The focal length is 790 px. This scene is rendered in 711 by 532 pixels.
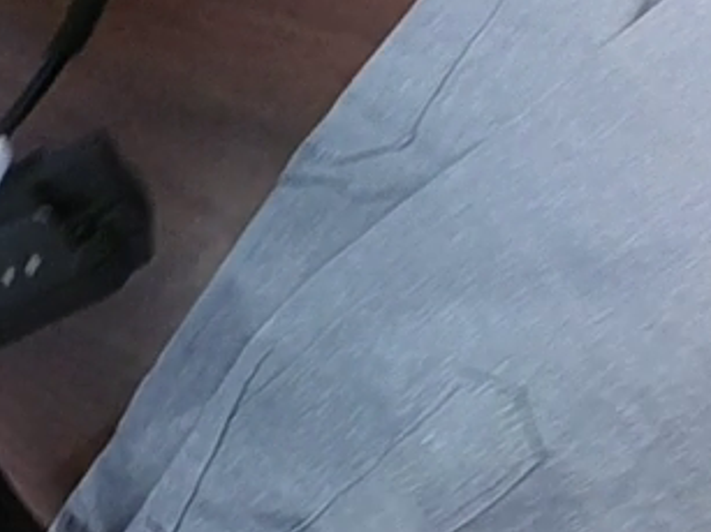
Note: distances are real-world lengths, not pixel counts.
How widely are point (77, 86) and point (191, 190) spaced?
8.3 centimetres

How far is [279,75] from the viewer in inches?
10.39

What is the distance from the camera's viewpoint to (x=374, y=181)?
22.8 centimetres

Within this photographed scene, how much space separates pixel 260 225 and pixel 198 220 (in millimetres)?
29

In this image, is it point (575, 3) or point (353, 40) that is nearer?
point (575, 3)

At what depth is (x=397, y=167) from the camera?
0.227 meters

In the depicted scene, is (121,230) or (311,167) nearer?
(121,230)

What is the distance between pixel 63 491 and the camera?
0.236m

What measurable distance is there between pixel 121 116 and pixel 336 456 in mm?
155

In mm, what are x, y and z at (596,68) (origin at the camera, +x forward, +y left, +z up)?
(219, -70, 59)

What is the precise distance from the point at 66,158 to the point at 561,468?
13.5cm

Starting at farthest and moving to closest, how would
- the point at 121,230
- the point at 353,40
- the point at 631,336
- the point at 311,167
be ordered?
the point at 353,40
the point at 311,167
the point at 631,336
the point at 121,230

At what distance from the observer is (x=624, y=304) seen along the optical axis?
195 mm

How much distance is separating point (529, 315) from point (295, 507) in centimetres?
8.1

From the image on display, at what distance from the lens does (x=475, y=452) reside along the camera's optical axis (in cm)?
19.5

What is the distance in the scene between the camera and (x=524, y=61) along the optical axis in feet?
0.740

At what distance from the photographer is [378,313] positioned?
215 millimetres

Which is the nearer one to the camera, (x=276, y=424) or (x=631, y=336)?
(x=631, y=336)

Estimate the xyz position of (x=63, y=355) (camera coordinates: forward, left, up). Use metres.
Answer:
(0.254, 0.100, -0.030)

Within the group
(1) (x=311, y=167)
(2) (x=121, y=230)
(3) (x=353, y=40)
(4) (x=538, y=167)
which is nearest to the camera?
(2) (x=121, y=230)

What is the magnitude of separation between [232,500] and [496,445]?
0.247 feet

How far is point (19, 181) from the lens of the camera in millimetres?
138

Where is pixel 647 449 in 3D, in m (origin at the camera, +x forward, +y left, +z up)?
(0.181, -0.072, -0.045)
